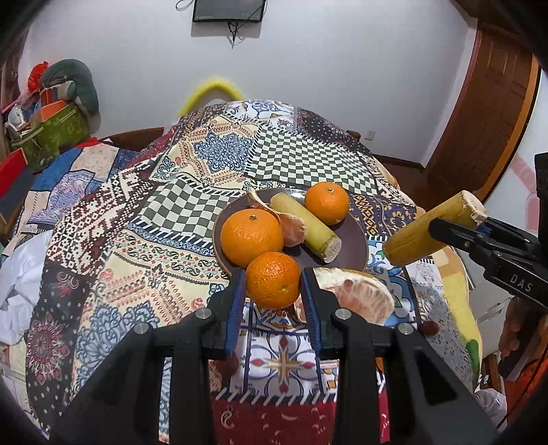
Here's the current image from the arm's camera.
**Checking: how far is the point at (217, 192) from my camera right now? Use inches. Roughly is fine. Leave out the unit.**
12

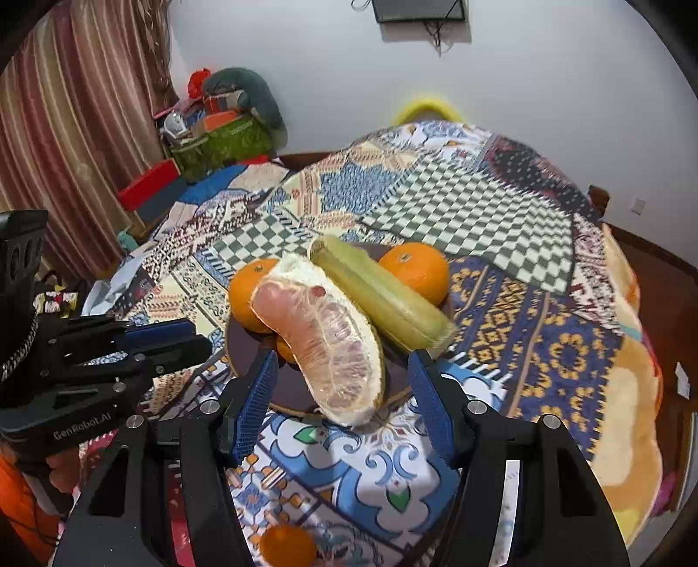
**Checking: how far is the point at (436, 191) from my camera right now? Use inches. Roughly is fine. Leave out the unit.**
14

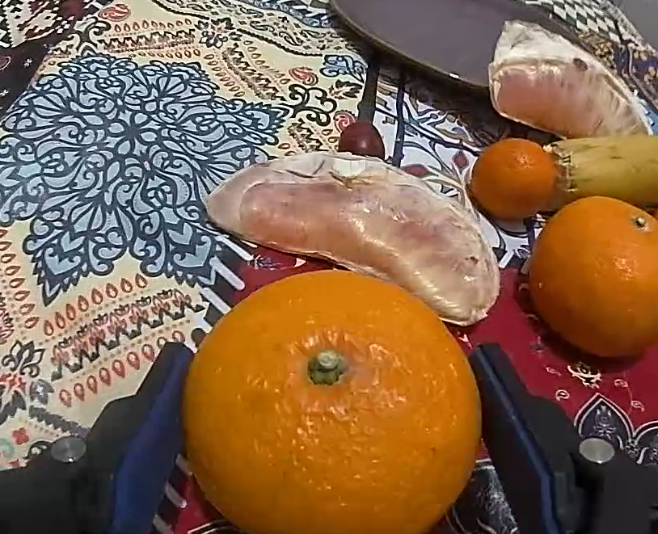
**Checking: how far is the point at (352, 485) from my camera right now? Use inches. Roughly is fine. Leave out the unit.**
3

